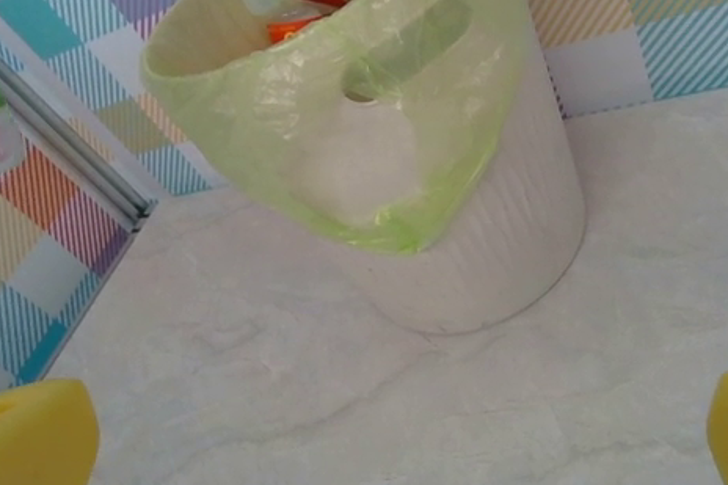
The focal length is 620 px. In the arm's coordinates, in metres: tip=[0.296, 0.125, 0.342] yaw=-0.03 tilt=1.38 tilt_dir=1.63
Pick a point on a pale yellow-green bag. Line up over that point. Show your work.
Pale yellow-green bag: pixel (413, 134)
Going straight down, the gripper lands: below the image
Gap right in the image ≈ -0.040 m
Gap up in the image ≈ 0.238 m
Image right, in the arm's axes = (cos(yaw), sin(yaw)) = (cos(-0.03), sin(-0.03)) = (1.000, -0.030)
Image up, in the arm's axes = (-sin(yaw), cos(yaw)) = (0.030, 1.000)
Move = gap right × image right + gap up × image up = -0.040 × (1.000, -0.030) + 0.238 × (0.030, 1.000) = (-0.033, 0.239) m
New position = tip + move = (0.296, 0.125) + (-0.033, 0.239) = (0.263, 0.364) m
Length of the move = √((-0.033)² + 0.239²) = 0.241 m
Lined up already (within 0.02 m)? 0.241 ≥ 0.02, so no
